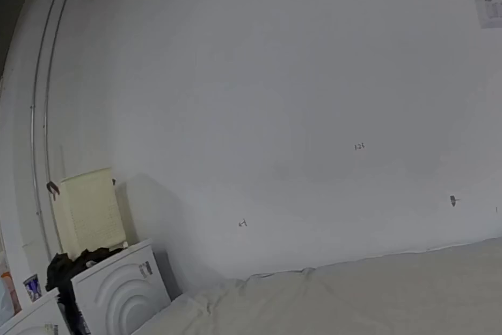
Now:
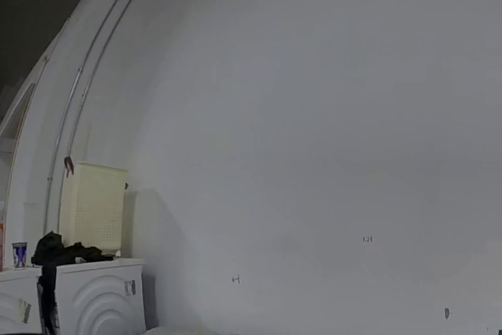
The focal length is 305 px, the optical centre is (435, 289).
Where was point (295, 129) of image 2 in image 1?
[261, 65]
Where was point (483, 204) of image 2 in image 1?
[467, 87]
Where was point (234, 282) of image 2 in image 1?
[241, 226]
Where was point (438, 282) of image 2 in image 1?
[438, 171]
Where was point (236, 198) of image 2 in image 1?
[221, 147]
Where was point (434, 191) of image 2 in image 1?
[414, 84]
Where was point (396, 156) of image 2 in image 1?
[369, 60]
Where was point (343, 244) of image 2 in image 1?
[336, 158]
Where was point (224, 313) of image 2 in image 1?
[240, 259]
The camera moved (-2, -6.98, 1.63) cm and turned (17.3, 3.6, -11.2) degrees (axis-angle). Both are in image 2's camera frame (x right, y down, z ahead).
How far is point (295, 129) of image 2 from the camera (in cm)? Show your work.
Same point in image 1: (261, 65)
Lens distortion: too large to triangulate
Estimated depth ~ 115.1 cm
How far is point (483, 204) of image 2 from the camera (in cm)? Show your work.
Same point in image 1: (467, 87)
Lens distortion: too large to triangulate
Estimated depth ~ 119.4 cm
